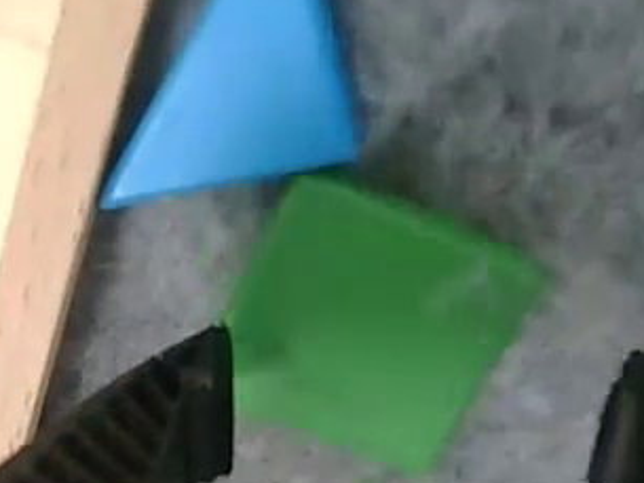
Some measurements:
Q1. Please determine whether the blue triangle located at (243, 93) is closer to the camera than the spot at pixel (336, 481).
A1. yep

